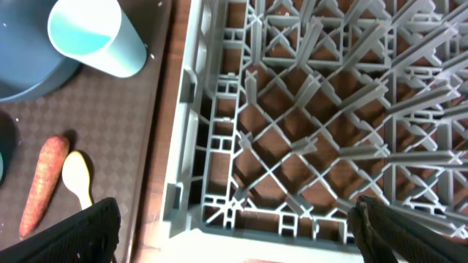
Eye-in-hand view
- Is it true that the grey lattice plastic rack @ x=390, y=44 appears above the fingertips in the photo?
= yes
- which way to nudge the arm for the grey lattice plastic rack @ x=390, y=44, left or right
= right
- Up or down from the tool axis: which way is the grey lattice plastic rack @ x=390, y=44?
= up
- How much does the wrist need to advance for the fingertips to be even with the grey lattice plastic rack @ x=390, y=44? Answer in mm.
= 223
